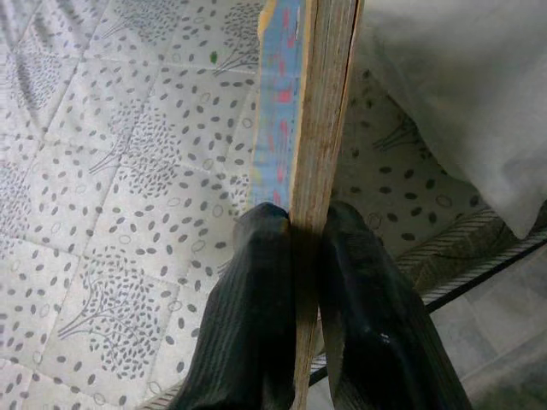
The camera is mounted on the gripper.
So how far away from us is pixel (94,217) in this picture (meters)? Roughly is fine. 0.31 meters
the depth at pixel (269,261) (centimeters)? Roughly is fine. 7 centimeters
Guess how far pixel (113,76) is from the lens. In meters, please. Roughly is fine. 0.35 meters
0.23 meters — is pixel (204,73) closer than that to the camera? No
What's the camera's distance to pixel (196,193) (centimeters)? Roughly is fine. 29 centimeters
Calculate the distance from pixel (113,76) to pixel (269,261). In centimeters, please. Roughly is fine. 35 centimeters
